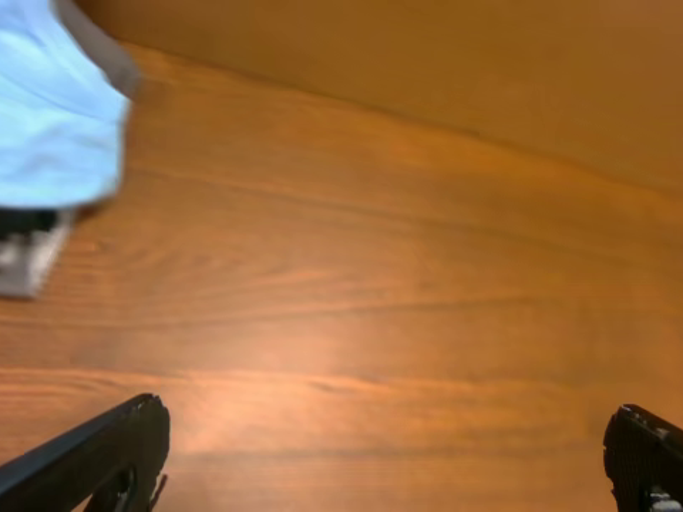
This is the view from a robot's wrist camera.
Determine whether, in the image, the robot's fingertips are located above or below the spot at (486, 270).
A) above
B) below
B

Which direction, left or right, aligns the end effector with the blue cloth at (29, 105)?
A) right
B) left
B

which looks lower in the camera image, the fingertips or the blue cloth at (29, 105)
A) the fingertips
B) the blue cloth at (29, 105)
A

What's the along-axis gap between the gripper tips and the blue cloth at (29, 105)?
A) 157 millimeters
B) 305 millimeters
B

